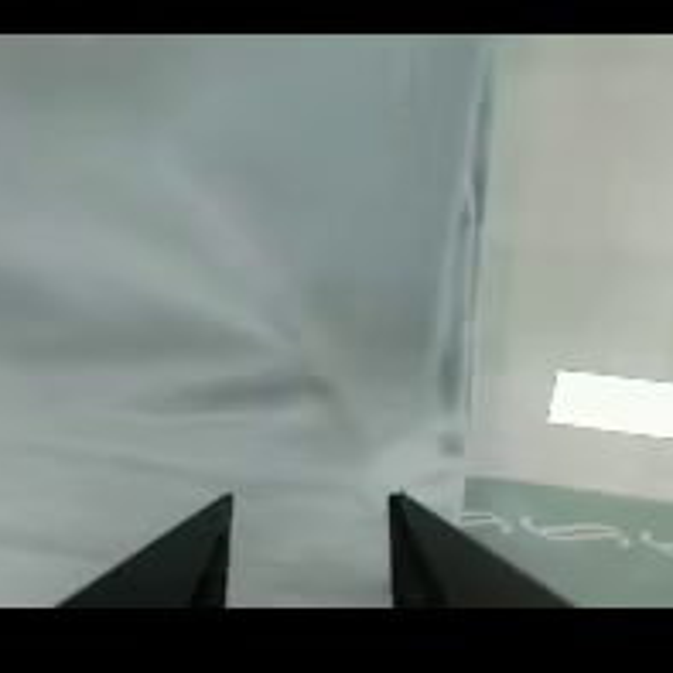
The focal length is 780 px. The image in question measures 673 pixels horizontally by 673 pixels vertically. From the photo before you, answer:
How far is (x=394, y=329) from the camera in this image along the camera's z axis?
0.228m

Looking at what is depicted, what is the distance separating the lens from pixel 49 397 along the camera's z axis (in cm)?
27.1

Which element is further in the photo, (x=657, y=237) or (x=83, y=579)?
(x=83, y=579)

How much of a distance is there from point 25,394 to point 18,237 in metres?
0.067

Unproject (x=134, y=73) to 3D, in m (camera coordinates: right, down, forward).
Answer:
(-0.049, -0.064, 0.192)

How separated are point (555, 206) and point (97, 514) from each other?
213 millimetres

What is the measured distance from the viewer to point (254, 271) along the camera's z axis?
0.732ft

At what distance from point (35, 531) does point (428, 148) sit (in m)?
0.234

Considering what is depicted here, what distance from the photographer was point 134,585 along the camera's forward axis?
0.445 feet

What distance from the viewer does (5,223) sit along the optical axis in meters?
0.226

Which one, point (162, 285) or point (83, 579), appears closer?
point (162, 285)

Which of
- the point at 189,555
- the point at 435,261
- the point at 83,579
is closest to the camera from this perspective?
the point at 189,555

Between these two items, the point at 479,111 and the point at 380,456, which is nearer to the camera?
the point at 479,111

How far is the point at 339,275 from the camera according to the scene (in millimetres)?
219

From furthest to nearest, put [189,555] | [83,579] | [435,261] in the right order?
[83,579]
[435,261]
[189,555]

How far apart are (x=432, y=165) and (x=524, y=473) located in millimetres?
112

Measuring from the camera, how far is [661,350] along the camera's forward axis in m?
0.218

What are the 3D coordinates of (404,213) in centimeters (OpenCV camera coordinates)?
(1.8, -3.2, 20.4)

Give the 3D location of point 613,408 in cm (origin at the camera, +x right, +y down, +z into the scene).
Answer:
(8.1, 2.1, 23.3)

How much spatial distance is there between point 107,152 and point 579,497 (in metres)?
0.180

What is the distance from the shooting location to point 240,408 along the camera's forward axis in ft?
0.849

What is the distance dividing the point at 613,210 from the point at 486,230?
0.099ft

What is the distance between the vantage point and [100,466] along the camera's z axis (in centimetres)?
28.9
